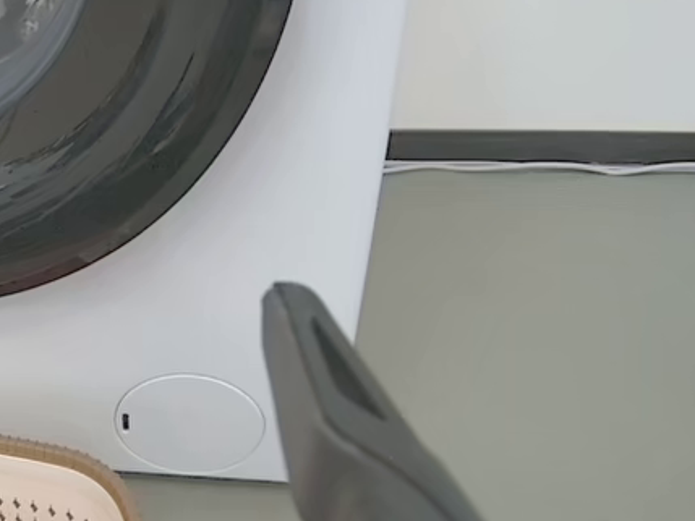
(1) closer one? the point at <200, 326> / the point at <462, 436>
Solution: point at <200, 326>
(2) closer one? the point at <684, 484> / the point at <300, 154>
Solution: point at <300, 154>
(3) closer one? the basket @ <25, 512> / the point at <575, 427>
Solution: basket @ <25, 512>
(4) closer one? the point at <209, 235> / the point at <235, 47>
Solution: point at <235, 47>
